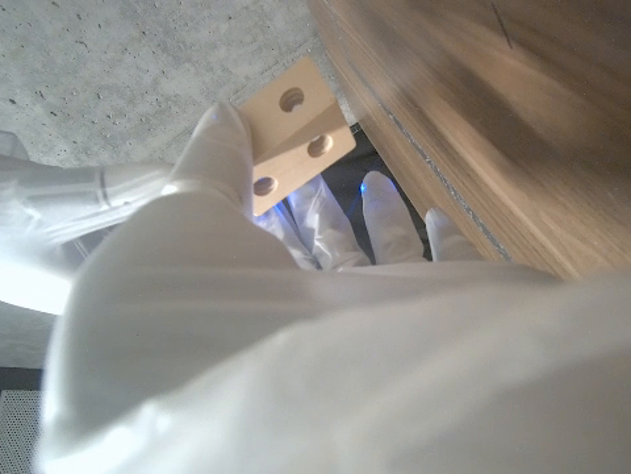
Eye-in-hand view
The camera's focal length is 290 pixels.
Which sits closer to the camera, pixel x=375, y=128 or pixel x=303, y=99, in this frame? pixel x=303, y=99
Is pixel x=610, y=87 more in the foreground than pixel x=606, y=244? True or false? true
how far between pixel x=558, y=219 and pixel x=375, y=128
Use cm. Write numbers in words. forty-eight centimetres
